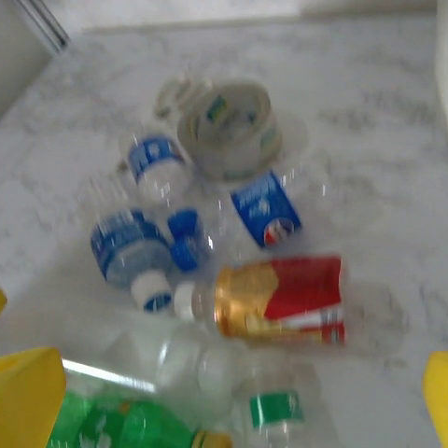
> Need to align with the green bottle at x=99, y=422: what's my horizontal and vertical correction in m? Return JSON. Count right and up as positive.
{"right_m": -0.095, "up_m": -0.145}
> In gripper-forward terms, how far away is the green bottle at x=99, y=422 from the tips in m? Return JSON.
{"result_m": 0.094}
